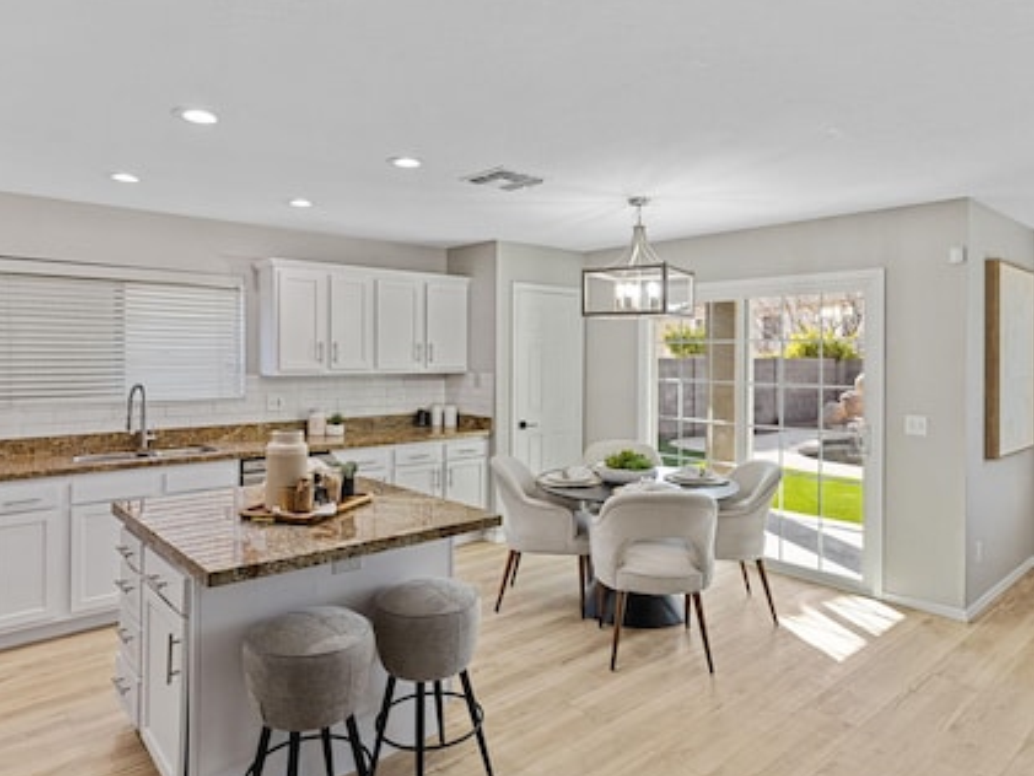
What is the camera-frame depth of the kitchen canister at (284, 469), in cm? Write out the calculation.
Edges: (290, 431), (286, 508)
Actual size across the line of sight ~ 29.2 cm
Size in pixels = sqrt((290 - 286)**2 + (508 - 431)**2) = 77 px
Focal length ~ 720 px
Depth = focal length * actual size / size in pixels = 720 * 29.2 / 77 = 273.0 cm
